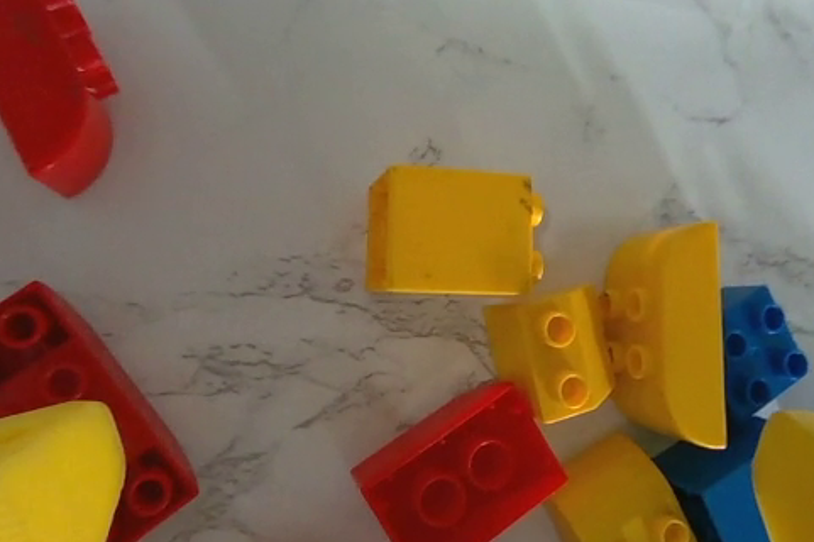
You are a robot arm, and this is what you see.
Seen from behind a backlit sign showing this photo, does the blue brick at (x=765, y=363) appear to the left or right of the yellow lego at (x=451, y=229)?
left

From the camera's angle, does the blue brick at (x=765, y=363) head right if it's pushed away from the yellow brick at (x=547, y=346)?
yes

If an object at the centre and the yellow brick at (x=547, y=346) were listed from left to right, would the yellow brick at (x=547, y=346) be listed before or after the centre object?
after

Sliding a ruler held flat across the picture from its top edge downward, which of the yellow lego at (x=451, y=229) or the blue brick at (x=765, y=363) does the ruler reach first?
the yellow lego

